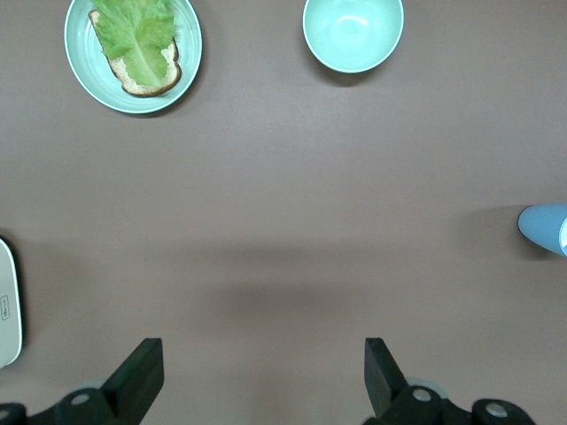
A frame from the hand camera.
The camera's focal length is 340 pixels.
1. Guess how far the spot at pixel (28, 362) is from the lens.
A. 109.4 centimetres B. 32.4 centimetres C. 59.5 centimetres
C.
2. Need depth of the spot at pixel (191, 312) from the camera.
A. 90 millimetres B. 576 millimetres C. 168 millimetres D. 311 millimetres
B.
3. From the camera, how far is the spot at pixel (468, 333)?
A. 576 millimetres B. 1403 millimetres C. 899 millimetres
A.
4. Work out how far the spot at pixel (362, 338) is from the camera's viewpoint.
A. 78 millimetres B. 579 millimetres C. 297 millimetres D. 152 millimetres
B.
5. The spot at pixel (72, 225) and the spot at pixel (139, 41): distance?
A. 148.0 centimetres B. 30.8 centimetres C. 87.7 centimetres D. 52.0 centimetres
B.
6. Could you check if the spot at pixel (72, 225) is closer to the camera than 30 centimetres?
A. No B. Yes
A.
